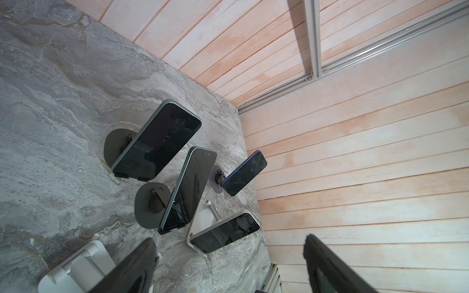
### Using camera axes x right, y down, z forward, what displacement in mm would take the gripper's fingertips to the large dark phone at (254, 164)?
(75, -15, 391)

